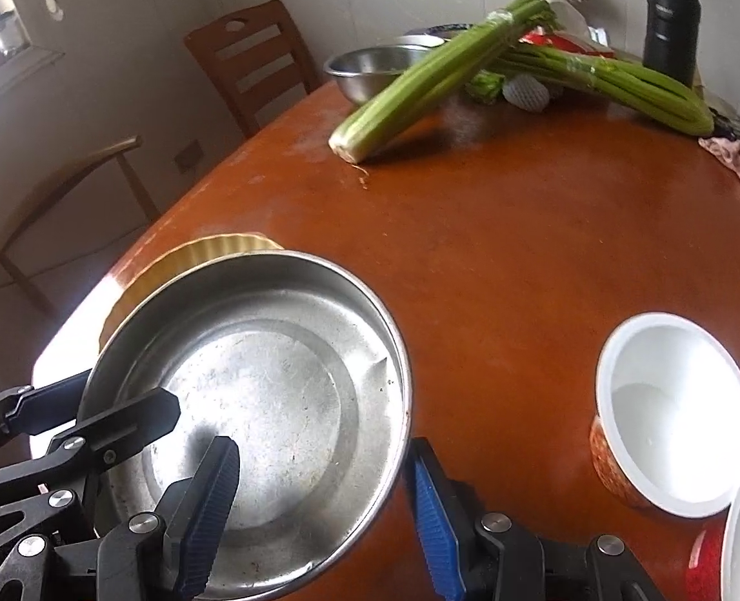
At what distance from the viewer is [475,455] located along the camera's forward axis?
196mm

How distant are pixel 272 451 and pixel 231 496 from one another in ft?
0.116

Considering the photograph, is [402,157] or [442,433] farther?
[402,157]

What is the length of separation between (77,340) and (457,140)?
17.39 inches

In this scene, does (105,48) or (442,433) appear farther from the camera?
(105,48)

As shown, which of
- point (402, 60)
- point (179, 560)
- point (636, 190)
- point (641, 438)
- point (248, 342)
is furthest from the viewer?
point (402, 60)

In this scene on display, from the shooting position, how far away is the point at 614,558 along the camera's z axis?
2.33 inches

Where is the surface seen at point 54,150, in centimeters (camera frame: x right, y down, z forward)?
(-76.0, -40.5, 71.0)

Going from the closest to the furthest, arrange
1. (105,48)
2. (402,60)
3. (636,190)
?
(636,190) → (402,60) → (105,48)

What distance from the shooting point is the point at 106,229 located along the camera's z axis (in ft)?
2.930

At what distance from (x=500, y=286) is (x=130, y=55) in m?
1.161

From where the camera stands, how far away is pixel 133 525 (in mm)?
65

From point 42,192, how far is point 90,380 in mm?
901

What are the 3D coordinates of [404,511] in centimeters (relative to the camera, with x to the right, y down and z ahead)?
(2.0, 10.5, 18.1)

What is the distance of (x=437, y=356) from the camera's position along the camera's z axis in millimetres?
241

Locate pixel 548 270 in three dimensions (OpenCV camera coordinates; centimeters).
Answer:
(13.3, -2.5, 27.7)

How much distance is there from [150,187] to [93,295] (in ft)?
2.865

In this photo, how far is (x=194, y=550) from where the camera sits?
0.217 feet

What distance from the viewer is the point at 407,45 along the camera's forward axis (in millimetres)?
514

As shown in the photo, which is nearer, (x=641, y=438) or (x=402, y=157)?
(x=641, y=438)

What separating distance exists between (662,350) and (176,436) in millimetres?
250

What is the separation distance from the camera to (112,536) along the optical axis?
0.193ft

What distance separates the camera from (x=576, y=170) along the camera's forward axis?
0.362 m
